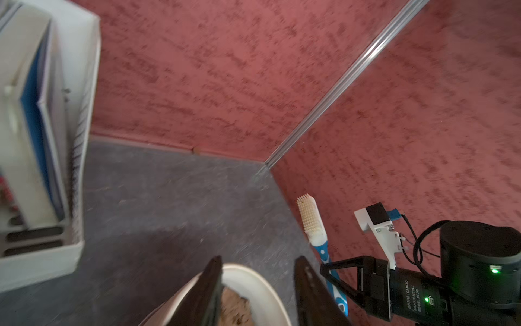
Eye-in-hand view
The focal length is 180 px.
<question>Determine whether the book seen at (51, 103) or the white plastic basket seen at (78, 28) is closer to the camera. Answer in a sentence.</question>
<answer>The book is nearer the lens.</answer>
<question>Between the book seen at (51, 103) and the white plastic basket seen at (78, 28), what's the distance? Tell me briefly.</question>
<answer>roughly 14.4cm</answer>
